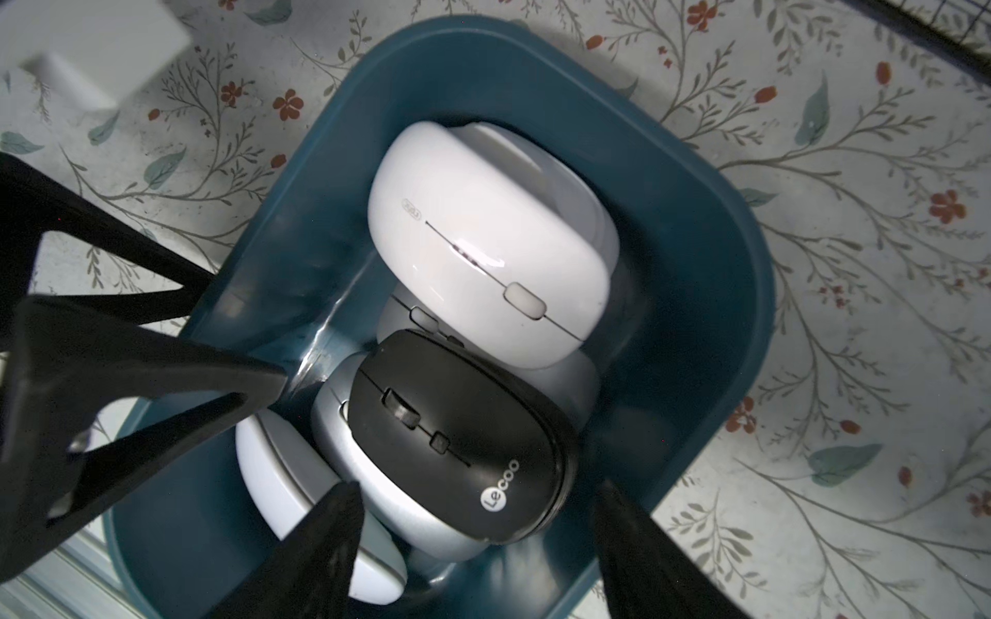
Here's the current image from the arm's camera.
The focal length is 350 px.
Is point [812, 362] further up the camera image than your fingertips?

Yes.

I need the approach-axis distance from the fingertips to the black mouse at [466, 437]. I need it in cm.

Approx. 3.5 cm.

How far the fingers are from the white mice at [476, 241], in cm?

I'd put it at 7.8 cm.

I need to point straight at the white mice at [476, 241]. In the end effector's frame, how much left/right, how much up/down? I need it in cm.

It's 0.4 cm left and 5.1 cm up in the gripper's frame.

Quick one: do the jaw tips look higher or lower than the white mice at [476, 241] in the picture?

In the picture, the jaw tips appear lower than the white mice at [476, 241].

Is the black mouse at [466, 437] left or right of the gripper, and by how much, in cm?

About 0.7 cm left.

